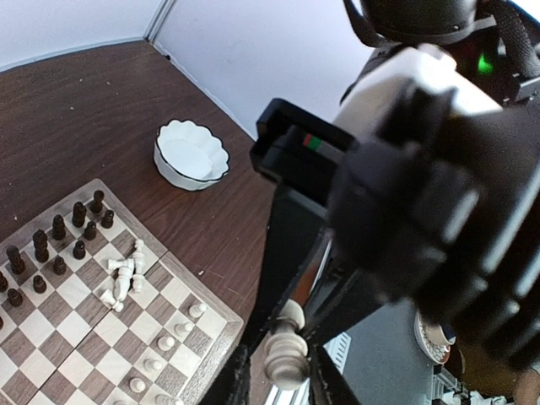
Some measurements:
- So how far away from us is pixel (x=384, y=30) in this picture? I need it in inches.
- about 4.1 in
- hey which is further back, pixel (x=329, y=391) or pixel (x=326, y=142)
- pixel (x=326, y=142)
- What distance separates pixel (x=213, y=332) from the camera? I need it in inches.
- about 13.1 in
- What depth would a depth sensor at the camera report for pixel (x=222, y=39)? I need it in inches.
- about 24.2 in
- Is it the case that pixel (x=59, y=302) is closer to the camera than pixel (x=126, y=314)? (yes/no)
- yes
